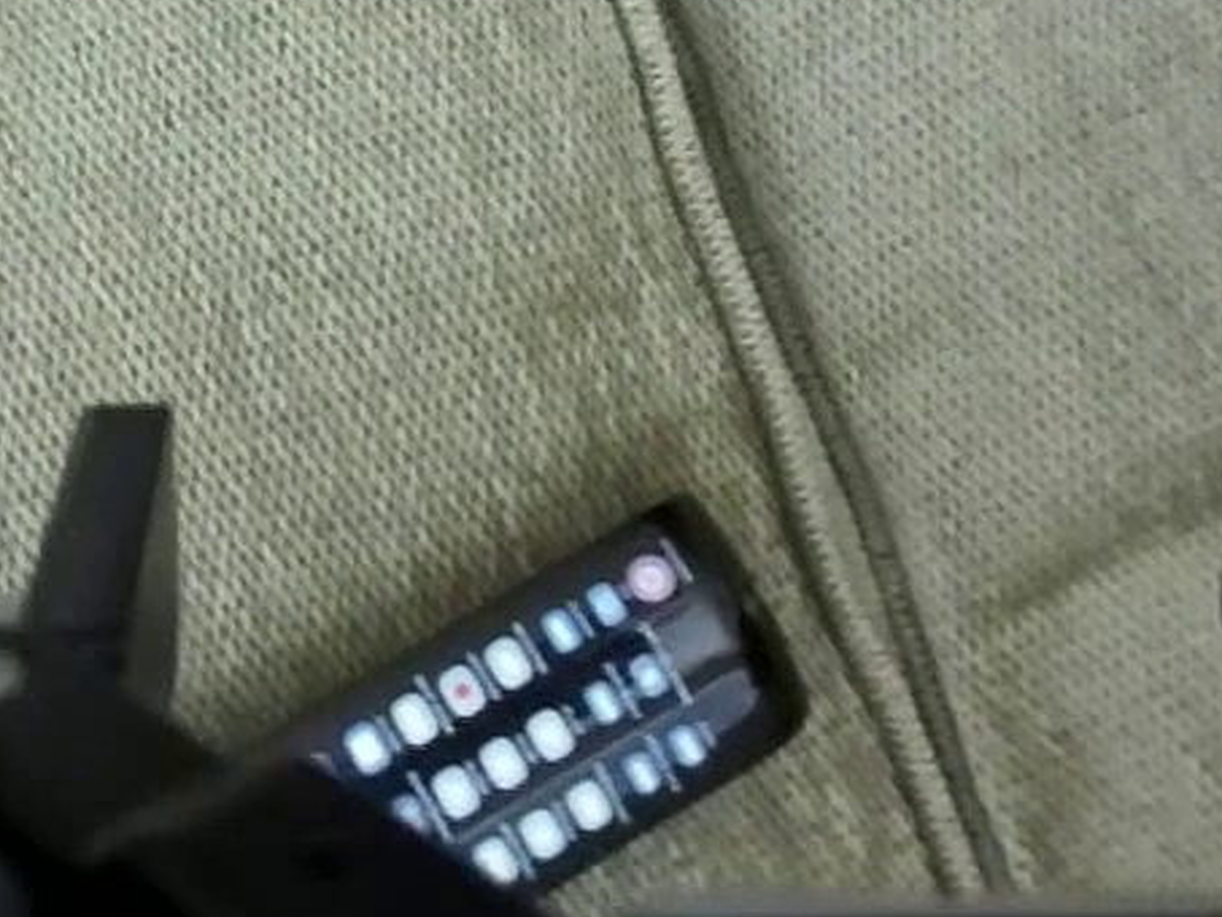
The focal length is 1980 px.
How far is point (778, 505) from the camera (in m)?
0.38
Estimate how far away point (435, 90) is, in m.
0.39
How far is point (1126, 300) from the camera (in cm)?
37.8
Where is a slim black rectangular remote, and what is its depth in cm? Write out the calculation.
Pixel: (554, 726)
Endpoints: (475, 612), (618, 847)
Span in pixels = sqrt((618 - 475)^2 + (847 - 612)^2) = 275 px
Real span: about 4.7 cm
Depth = focal length * real span / span in pixels = 1980 * 4.7 / 275 = 33.8 cm
